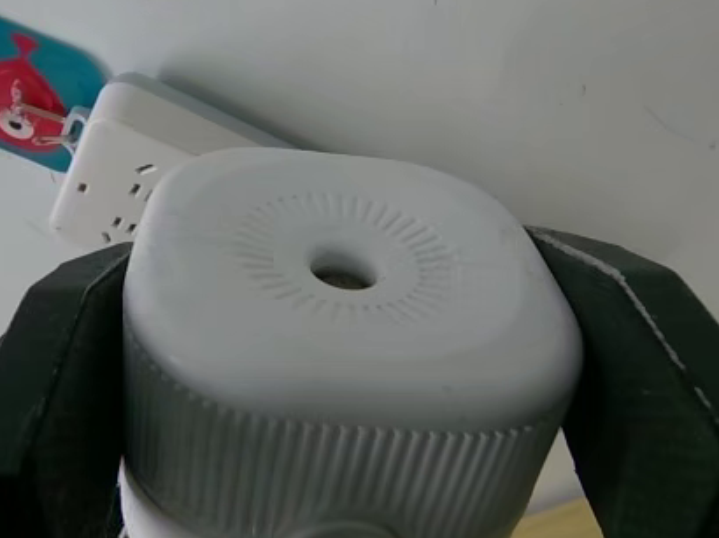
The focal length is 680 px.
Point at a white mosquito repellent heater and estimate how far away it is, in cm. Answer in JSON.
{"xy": [353, 346], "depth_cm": 7.1}
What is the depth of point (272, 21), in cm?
19.4
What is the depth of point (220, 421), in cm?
6.7
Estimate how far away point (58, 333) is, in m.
0.069
